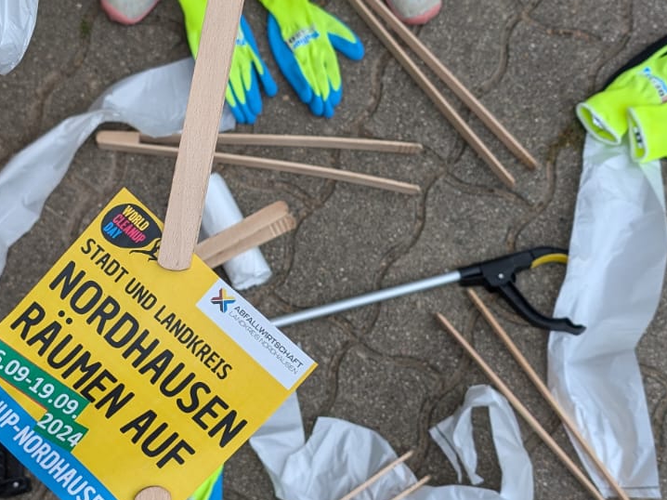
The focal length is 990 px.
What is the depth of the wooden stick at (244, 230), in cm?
165.1
